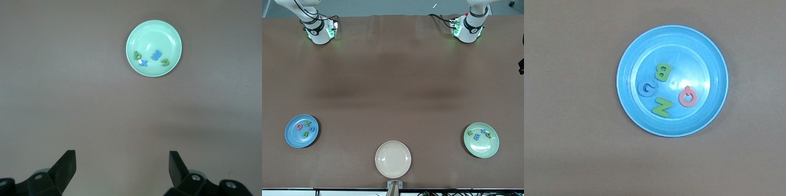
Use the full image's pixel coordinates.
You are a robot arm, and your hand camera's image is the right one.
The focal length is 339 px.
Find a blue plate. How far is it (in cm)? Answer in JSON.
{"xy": [698, 54], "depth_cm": 61.2}
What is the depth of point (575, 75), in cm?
62.5
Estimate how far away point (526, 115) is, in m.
0.630
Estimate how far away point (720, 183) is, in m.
0.632
